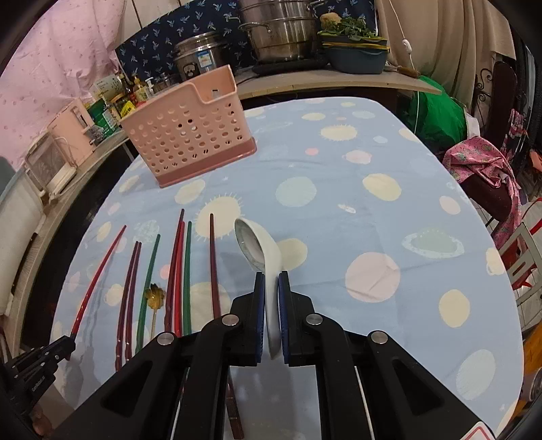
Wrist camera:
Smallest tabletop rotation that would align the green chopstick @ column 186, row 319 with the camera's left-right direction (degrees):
79
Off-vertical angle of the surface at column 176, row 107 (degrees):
0
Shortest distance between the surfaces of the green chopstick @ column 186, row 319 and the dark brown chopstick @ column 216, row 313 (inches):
0.9
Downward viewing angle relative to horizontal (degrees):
47
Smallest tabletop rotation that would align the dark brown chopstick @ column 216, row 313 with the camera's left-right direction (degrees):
80
